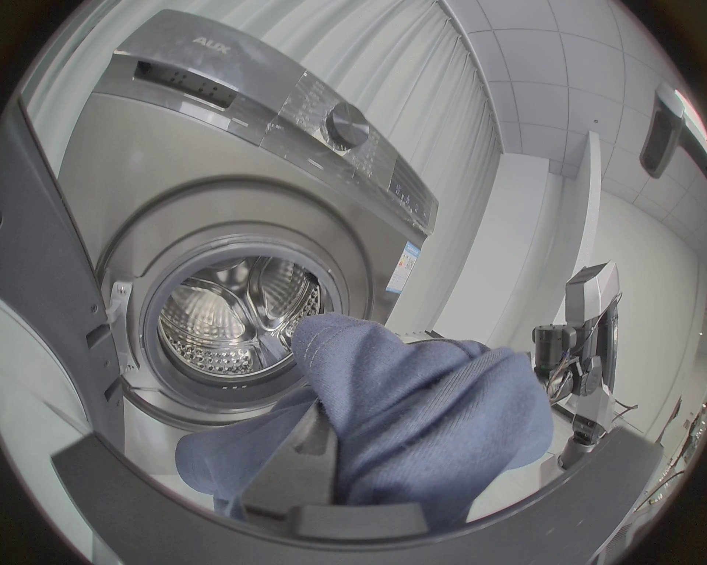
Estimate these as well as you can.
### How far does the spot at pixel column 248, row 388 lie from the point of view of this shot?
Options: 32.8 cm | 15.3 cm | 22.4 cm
32.8 cm

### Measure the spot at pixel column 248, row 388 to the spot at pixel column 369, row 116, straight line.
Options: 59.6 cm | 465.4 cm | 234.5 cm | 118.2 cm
118.2 cm

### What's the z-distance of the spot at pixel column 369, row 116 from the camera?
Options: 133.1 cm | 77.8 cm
77.8 cm

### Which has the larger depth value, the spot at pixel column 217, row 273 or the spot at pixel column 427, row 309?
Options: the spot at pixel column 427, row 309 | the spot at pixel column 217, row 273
the spot at pixel column 427, row 309

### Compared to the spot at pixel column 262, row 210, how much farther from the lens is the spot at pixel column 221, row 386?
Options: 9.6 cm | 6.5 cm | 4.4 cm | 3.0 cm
9.6 cm

